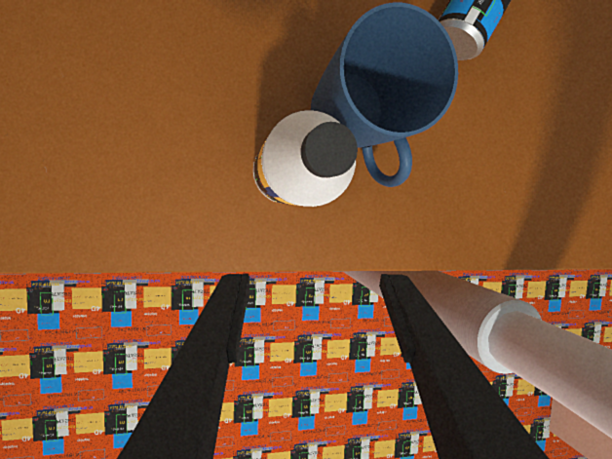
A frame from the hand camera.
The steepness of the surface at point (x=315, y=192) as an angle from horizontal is 59°.
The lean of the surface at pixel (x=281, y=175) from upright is 31°.
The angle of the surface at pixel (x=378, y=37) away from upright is 3°.
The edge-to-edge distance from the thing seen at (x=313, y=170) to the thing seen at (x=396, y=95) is 12 mm.
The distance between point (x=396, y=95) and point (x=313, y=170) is 190 mm.
